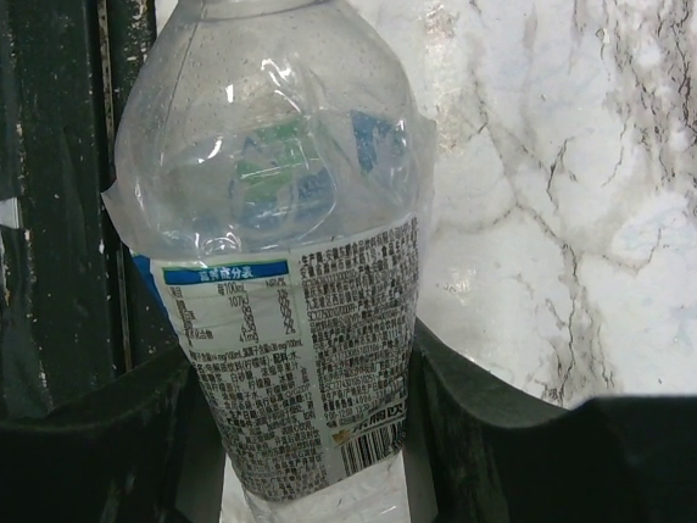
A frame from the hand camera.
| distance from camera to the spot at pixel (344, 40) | 8.2cm |
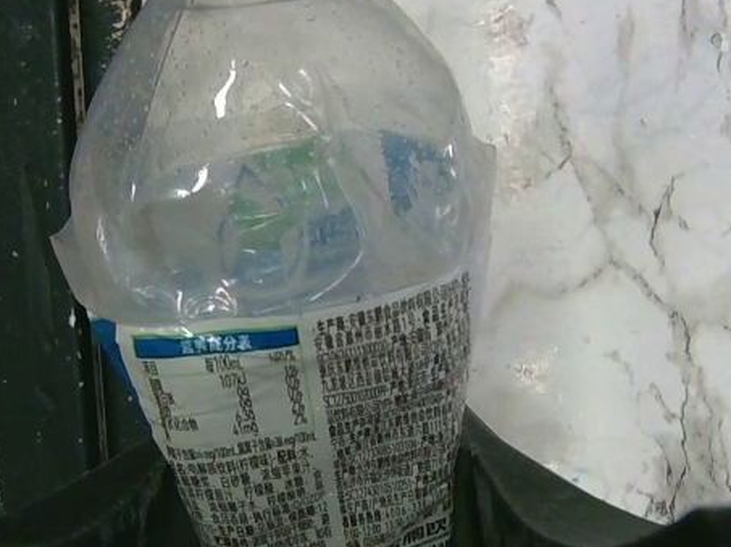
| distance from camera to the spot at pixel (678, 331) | 23.0cm |
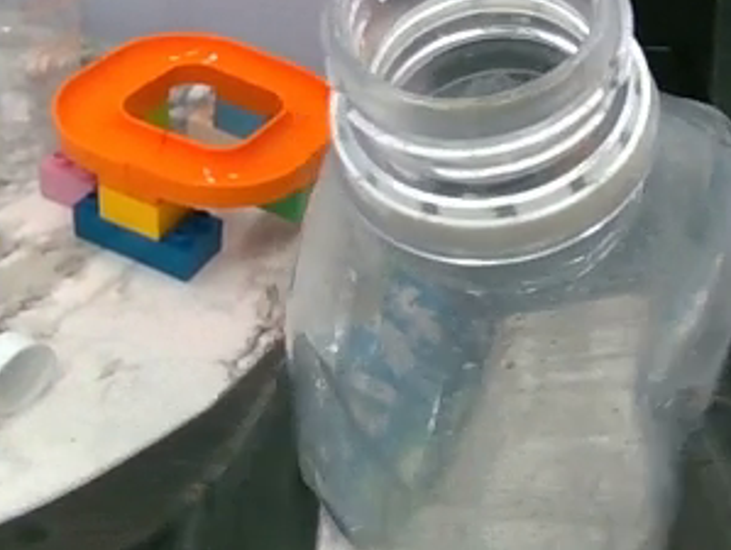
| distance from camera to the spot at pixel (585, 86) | 8.8cm |
